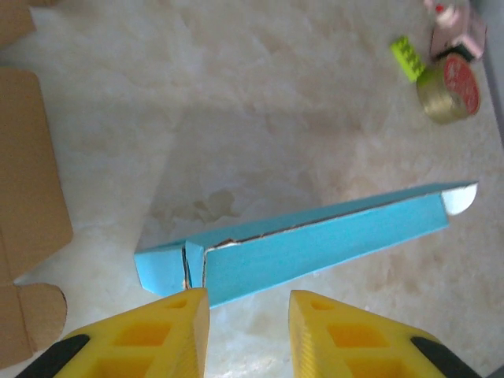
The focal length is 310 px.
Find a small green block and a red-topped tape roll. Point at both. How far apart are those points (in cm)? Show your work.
Small green block: pixel (406, 57), depth ≈ 45.2 cm
Red-topped tape roll: pixel (451, 87), depth ≈ 44.0 cm
Gap across the image ≈ 7.6 cm
Depth gap = 45.2 − 44.0 = 1.2 cm
Distance = √(gap across the image² + depth gap²) = √(7.6² + 1.2²) = 7.7 cm
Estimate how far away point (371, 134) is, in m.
0.399
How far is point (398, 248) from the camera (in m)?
0.387
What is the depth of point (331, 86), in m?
0.378
